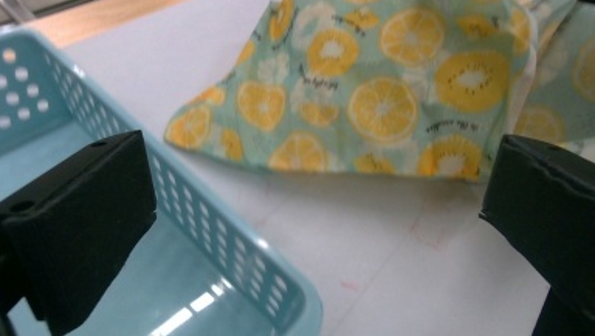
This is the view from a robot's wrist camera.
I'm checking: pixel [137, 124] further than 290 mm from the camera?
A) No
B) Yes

A

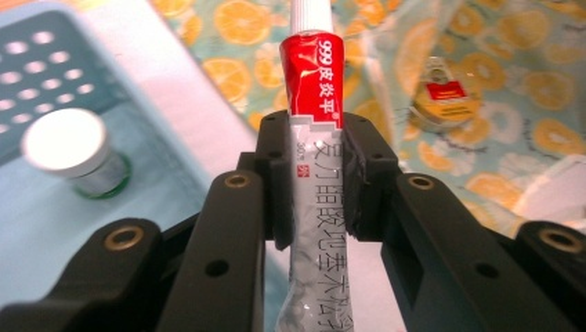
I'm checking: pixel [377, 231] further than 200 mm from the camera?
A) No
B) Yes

A

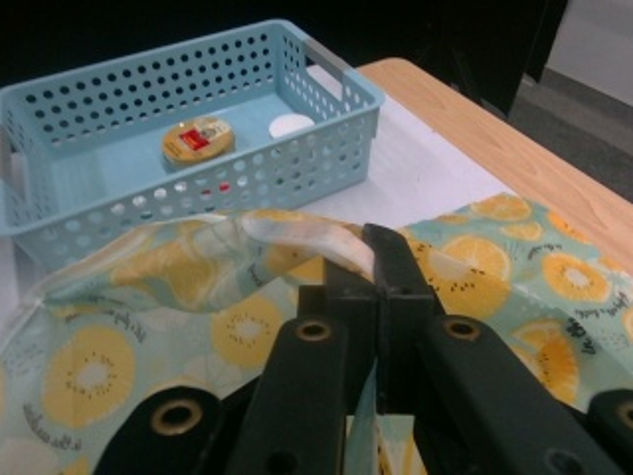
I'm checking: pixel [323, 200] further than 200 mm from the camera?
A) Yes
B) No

A

